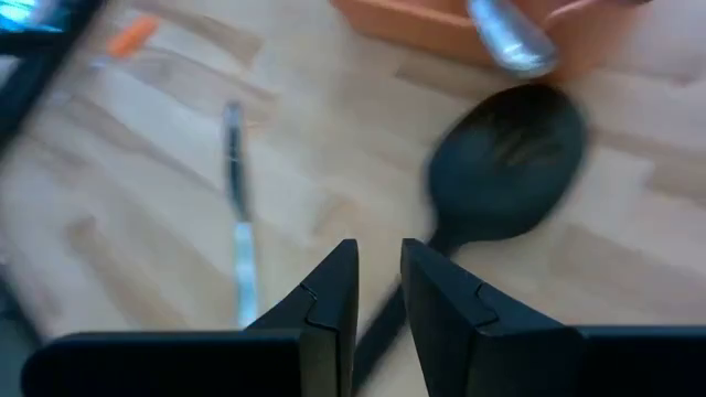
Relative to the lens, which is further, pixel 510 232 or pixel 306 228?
pixel 306 228

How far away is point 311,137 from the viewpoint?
0.260 meters

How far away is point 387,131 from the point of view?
0.237 m

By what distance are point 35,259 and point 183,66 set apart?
0.780ft

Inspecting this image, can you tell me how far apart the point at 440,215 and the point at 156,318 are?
22.5 centimetres

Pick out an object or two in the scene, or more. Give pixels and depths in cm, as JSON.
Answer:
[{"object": "black spoon", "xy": [507, 165], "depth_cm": 17.6}]

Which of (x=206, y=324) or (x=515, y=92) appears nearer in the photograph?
(x=515, y=92)

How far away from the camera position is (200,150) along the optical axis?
0.984 ft

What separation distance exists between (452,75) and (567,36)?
0.276 feet

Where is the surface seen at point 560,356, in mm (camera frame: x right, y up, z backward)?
(24, -18, -40)

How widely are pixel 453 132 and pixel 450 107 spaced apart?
3.4cm

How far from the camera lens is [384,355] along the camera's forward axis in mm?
197

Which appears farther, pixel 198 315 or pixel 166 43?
pixel 166 43

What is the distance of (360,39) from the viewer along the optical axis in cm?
26.7

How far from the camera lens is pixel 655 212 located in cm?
16.9

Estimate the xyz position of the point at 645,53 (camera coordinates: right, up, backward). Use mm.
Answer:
(158, 76, -190)

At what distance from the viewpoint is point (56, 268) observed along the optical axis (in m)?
0.331

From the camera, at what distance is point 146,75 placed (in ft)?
1.187
